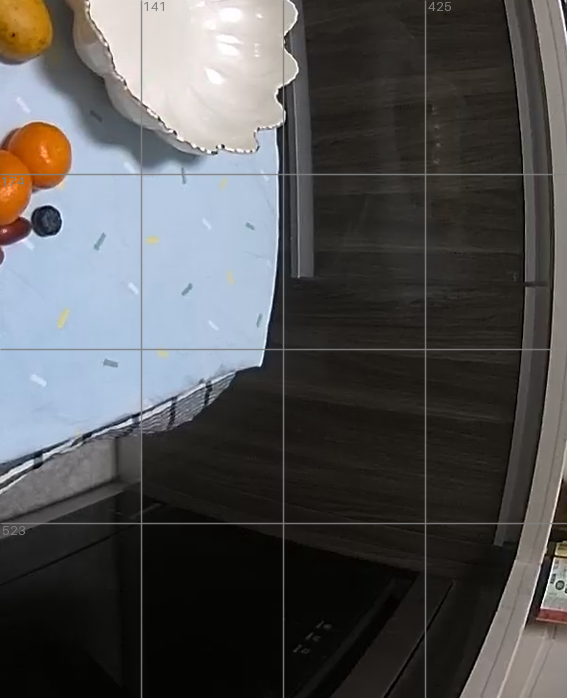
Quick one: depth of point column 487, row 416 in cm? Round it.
~75 centimetres

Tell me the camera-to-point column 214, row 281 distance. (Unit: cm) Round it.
~56 centimetres

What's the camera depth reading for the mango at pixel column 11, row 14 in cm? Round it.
~30 centimetres

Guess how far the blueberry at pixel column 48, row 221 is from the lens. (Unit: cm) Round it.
~37 centimetres

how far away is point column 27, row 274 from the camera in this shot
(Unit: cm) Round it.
~37 centimetres

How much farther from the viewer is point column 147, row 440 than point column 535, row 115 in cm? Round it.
~41 centimetres

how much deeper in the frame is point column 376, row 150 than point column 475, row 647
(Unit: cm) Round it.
~16 centimetres

